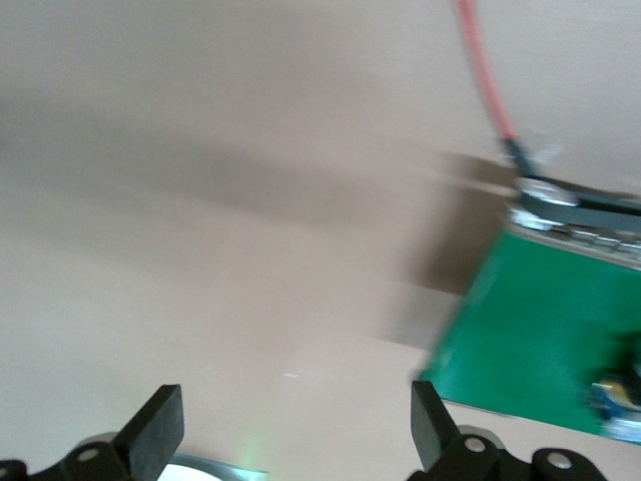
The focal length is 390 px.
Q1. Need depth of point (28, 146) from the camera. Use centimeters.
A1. 29.4 centimeters.

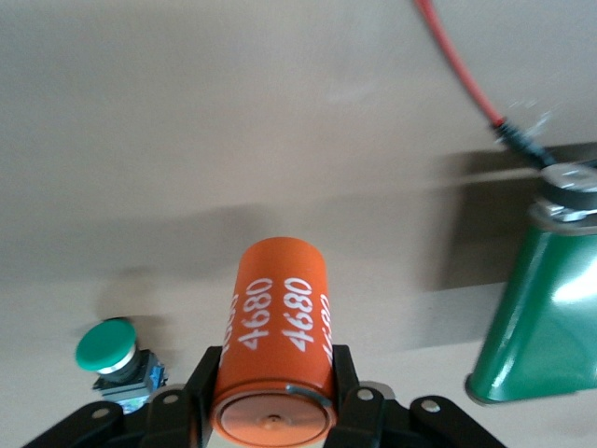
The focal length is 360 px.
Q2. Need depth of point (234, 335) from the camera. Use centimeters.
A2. 13.5 centimeters.

